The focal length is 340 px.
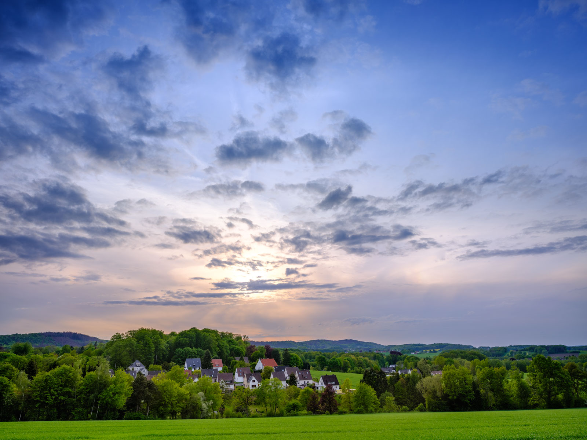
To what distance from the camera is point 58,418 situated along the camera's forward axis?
161 ft

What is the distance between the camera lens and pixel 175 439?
24734 millimetres

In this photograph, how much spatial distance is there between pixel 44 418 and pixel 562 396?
8018 cm

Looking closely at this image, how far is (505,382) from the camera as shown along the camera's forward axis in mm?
59000

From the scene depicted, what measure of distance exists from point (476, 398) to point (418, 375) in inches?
750

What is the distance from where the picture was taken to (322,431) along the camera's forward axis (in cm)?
2908

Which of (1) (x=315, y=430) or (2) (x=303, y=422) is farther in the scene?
(2) (x=303, y=422)

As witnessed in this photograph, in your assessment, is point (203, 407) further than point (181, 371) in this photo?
No

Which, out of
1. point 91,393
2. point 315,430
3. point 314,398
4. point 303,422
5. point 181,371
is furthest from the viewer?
point 181,371

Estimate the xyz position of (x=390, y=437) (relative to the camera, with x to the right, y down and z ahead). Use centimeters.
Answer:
(667, 1493, 2295)

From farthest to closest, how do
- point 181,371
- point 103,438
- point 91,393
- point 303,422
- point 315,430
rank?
point 181,371 > point 91,393 > point 303,422 > point 315,430 > point 103,438

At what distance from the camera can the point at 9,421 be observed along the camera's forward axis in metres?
44.4

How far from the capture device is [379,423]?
35219mm

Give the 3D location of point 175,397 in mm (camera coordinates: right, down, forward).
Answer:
(-18779, 28241, 53375)

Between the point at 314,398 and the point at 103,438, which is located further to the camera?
the point at 314,398

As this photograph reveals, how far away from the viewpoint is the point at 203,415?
2226 inches

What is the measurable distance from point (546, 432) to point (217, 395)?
53797 mm

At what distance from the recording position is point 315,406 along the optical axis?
59.5 meters

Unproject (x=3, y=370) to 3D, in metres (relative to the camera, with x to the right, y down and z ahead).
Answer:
(-50.40, 26.20, 58.19)

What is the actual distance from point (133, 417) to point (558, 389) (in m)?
68.2

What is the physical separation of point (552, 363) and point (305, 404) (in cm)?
4314

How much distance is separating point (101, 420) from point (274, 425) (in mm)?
29466

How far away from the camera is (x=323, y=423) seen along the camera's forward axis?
37.1 metres
